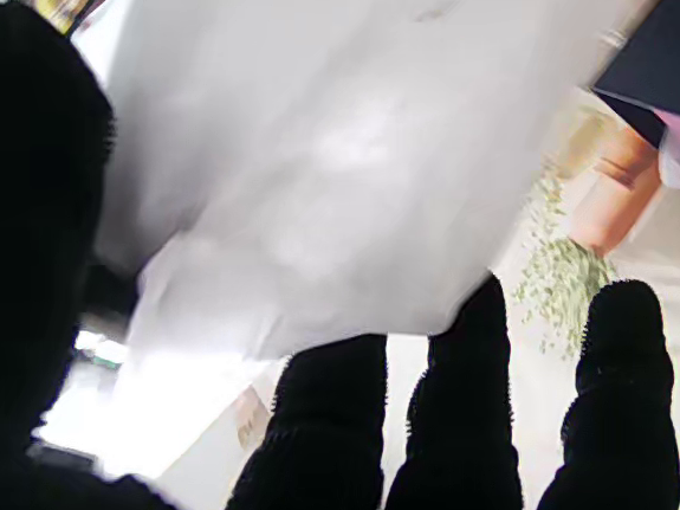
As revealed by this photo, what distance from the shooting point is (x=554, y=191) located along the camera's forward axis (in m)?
0.799

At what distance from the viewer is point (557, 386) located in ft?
2.348

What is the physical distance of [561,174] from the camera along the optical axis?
0.797 metres

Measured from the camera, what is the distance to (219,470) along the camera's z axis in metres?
1.080

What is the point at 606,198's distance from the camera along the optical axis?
0.734 m

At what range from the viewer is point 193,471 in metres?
1.135
